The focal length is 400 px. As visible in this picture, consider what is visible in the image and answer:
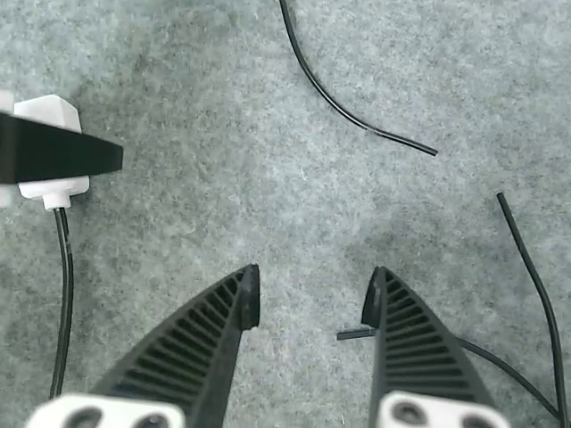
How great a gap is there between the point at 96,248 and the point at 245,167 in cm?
9.0

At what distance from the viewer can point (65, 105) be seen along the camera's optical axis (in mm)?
207

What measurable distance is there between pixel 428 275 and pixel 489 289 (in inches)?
1.28

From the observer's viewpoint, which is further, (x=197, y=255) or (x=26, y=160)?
(x=197, y=255)

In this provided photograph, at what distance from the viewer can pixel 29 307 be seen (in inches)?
8.25

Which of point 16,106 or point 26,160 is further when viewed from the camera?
point 16,106

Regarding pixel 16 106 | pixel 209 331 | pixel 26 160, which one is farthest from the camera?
pixel 16 106

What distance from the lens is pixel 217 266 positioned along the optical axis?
0.213m

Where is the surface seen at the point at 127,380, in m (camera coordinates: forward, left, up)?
(0.082, 0.034, -0.034)

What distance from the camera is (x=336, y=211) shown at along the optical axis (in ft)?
0.713

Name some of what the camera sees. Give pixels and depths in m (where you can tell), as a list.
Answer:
- white plastic block (40, 109): 0.203 m
- short black stub (356, 334): 0.208 m
- curved black wire (345, 112)
- flat dark bar (53, 156): 0.147 m

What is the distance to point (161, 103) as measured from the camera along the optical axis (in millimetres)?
223

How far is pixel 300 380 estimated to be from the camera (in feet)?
0.681

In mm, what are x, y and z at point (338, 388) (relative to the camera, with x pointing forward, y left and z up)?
(208, -22, -90)

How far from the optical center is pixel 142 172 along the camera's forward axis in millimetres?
218

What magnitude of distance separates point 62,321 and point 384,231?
0.565ft

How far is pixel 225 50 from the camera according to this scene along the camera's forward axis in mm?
228

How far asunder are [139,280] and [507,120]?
0.717 feet
